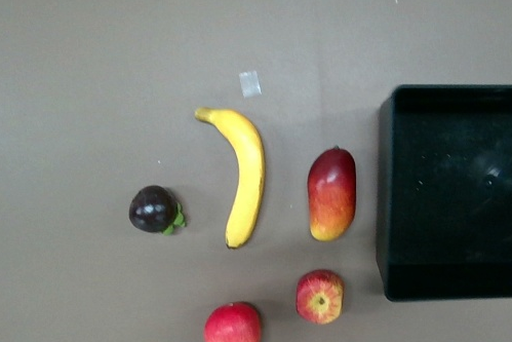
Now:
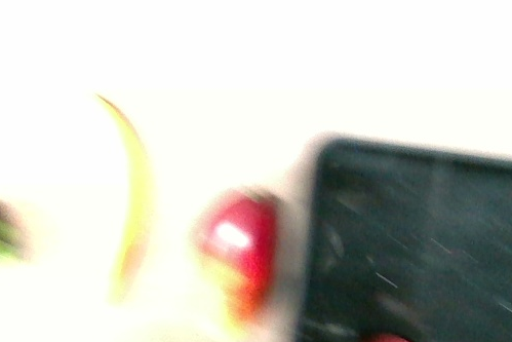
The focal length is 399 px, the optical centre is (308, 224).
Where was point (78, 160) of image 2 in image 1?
[222, 152]
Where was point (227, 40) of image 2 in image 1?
[307, 69]
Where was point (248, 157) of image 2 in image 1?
[326, 131]
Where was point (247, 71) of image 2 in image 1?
[320, 84]
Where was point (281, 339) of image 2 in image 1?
[359, 240]
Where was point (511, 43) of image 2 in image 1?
[454, 48]
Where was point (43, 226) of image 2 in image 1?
[200, 199]
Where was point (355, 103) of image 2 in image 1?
[381, 91]
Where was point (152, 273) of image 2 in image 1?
[273, 215]
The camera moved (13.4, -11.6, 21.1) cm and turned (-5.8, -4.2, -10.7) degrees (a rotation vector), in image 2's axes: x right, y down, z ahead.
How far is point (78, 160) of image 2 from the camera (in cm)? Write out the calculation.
In image 1: (222, 152)
Lens distortion: small
Corrected for the turn = (222, 152) rotated by (5.8, 4.2, 10.7) degrees = (269, 98)
Shift in x = 269 − 78 = 191 px
Pixels from centre = 269 − 308 = -39 px
Depth = (focal length × move right − pixels from centre × move ahead) ÷ shift = (399 × 13.4 − (-39) × 21.1) ÷ 191 = (5346.6 − (-822.9)) ÷ 191 = 6169.5 ÷ 191 = 32.3 cm
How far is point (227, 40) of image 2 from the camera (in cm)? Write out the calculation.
In image 1: (307, 69)
Lens distortion: small
Corrected for the turn = (307, 69) rotated by (5.8, 4.2, 10.7) degrees = (371, 25)
Shift in x = 371 − 227 = 144 px
Pixels from centre = 371 − 308 = 63 px
Depth = (focal length × move right − pixels from centre × move ahead) ÷ shift = (399 × 13.4 − 63 × 21.1) ÷ 144 = (5346.6 − 1329.3) ÷ 144 = 4017.3 ÷ 144 = 27.9 cm
